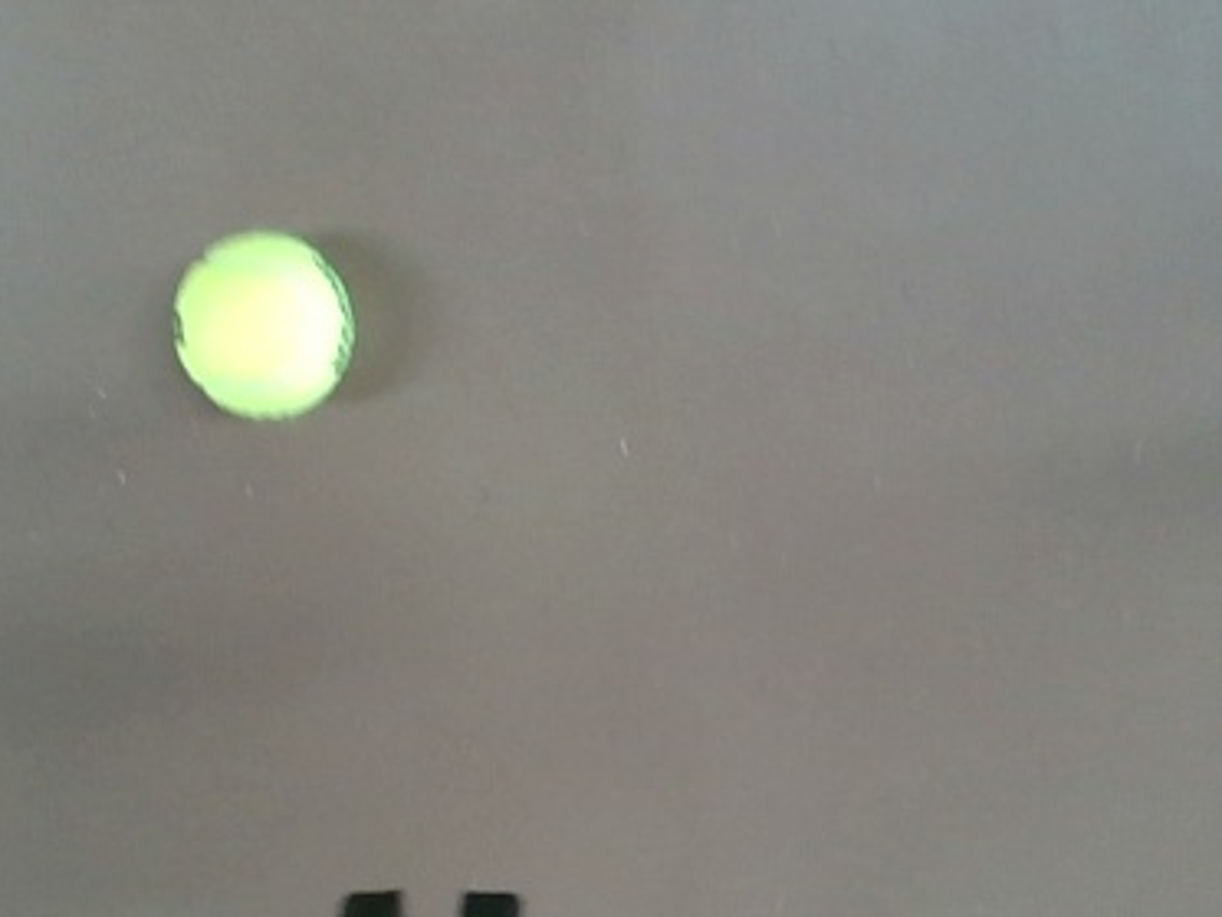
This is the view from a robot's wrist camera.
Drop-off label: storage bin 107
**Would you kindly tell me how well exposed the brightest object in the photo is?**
It is overexposed, with its middle washed out to a pale yellow-white.

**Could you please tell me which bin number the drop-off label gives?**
Bin 107

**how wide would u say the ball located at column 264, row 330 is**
3 inches

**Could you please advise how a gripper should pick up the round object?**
Centre the fingers on either side of it and close gently so that it doesn't roll away.

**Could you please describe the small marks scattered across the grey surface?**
Thin, pale flecks

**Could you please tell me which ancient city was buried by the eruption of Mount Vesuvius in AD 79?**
The Roman city of Pompeii was buried by that eruption.

